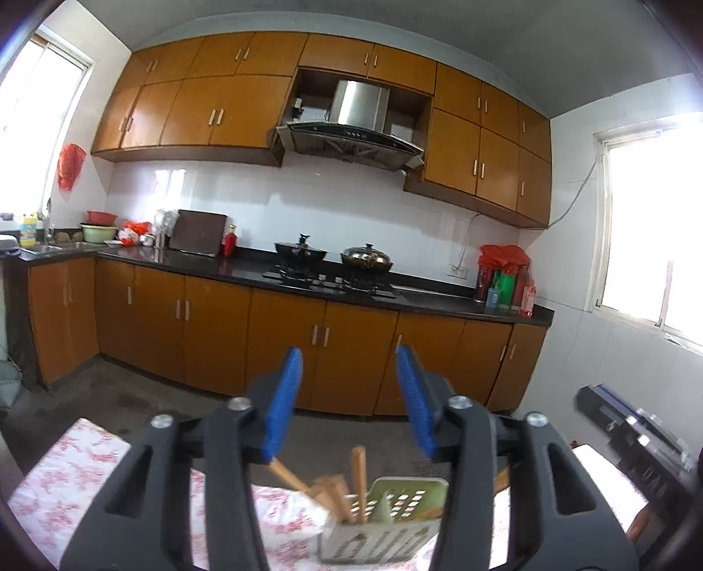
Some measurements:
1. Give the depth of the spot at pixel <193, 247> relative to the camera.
Approx. 1.68 m
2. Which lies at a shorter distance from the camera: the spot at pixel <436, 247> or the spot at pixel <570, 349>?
The spot at pixel <570, 349>
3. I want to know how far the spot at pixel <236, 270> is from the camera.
Approx. 1.42 m
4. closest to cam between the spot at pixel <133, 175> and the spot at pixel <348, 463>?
The spot at pixel <348, 463>
